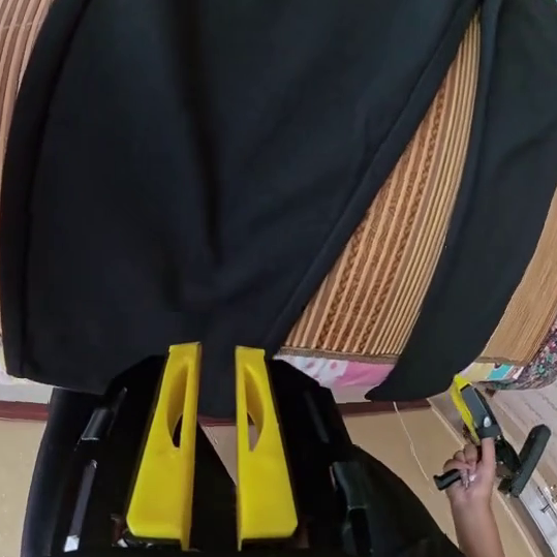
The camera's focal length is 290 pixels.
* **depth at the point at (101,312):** 22.7cm
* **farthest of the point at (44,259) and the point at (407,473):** the point at (407,473)
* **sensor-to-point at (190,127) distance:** 21.1cm
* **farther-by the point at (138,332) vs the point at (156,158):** 3.6cm
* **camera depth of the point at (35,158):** 16.8cm
